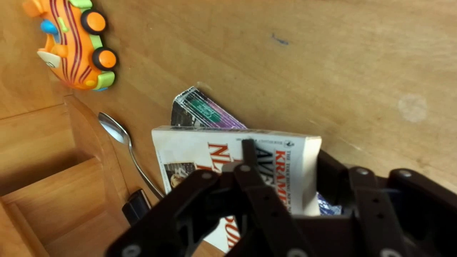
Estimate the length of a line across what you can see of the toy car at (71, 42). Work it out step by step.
Actual span ≈ 7.4 cm
Endpoints: (38, 53), (100, 33)
Span in the image = √((100 − 38)² + (53 − 33)²) = 65 px
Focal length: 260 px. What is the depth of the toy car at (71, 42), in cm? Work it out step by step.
Depth = focal length × actual span / span in the image = 260 × 7.4 / 65 = 29.6 cm
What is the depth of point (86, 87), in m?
0.336
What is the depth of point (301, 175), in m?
0.150
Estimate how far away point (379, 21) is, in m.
0.146
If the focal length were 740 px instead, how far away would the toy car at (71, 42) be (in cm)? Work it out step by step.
Depth = focal length × actual span / span in the image = 740 × 7.4 / 65 = 84.2 cm
